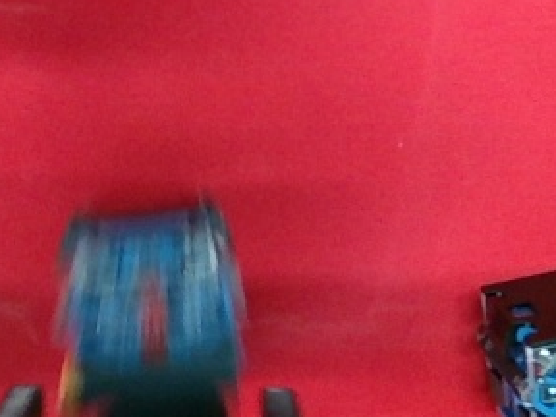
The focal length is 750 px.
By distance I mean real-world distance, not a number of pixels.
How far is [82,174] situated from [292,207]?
54 millimetres

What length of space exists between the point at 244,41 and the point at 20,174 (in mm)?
63

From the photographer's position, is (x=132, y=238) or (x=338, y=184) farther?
(x=338, y=184)

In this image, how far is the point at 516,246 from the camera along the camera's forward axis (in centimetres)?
20.9

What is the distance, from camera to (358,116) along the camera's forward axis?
186 millimetres

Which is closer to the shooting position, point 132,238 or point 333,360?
point 132,238

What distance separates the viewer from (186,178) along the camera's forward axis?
0.185 m

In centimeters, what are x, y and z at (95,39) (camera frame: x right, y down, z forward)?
(-4.2, -3.9, 16.6)

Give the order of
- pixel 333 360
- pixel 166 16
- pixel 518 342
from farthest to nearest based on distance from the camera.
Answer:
pixel 333 360 > pixel 518 342 > pixel 166 16

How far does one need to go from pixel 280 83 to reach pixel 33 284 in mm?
81

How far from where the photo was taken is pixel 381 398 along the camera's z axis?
0.224 meters

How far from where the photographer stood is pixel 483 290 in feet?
0.682

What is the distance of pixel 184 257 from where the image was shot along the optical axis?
0.167 meters

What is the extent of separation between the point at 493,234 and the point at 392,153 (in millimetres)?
38

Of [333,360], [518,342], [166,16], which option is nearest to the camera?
[166,16]

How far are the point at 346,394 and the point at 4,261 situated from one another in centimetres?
10.3

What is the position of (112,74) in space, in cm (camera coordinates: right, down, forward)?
(-3.9, -3.1, 17.1)

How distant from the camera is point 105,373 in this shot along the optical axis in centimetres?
16.3

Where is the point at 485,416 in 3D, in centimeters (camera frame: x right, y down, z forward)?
(6.0, 6.0, 23.2)

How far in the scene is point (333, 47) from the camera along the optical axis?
17.7 centimetres

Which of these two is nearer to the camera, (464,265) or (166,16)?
(166,16)

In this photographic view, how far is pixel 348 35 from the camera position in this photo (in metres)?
0.177

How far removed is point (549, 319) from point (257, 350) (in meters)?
0.075
